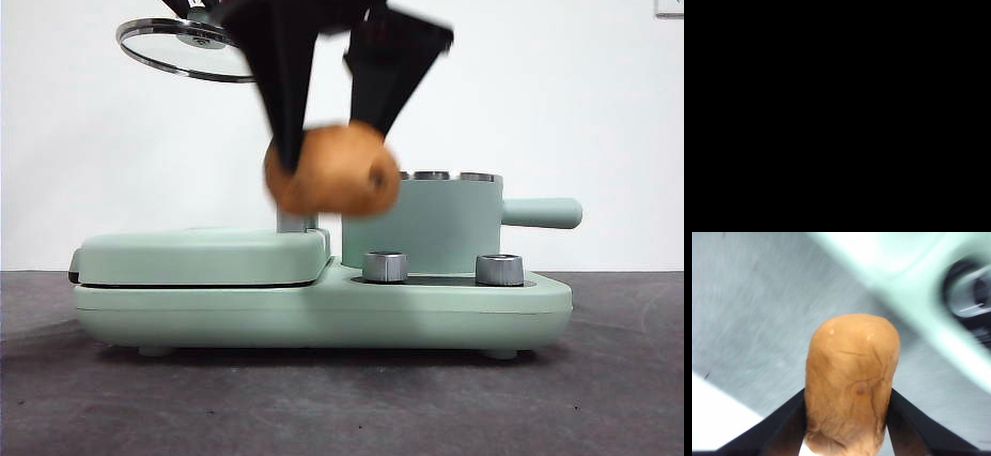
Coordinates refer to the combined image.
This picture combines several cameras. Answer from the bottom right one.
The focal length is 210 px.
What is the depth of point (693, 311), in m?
0.237
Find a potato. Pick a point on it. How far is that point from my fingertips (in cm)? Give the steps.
Where the fingertips would meet: pixel (847, 393), depth ~ 12.3 cm
Potato: pixel (851, 381), depth ~ 9.1 cm
Ahead = object depth - fingertip depth = 9.1 - 12.3 = -3.2 cm
Right of the fingertips ~ 0.2 cm
Down from the fingertips ~ -1.3 cm
Total distance = sqrt(ahead**2 + right**2 + down**2) = sqrt((-3.2)**2 + 0.2**2 + (-1.3)**2) = 3.5 cm
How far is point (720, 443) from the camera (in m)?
0.279
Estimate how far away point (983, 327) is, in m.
0.185
